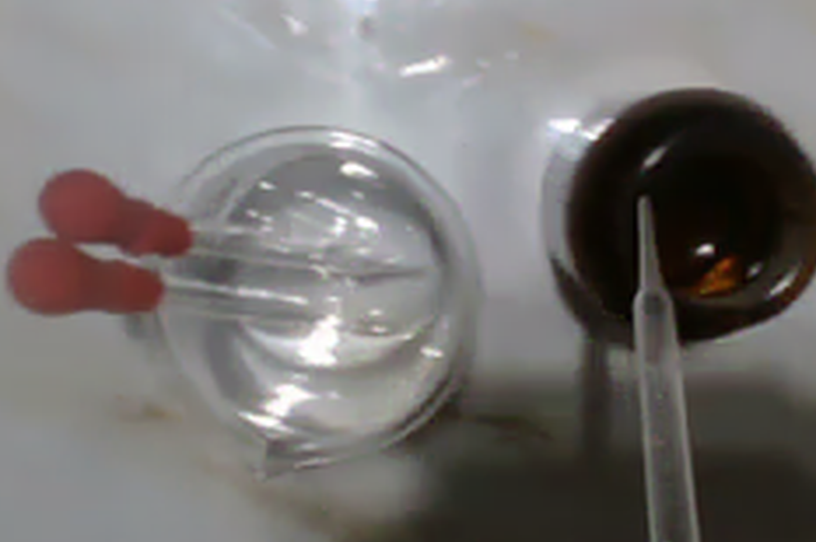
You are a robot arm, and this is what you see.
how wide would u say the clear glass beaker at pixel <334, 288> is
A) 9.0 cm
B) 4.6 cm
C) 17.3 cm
A)

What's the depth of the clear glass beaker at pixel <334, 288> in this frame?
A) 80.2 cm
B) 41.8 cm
B)

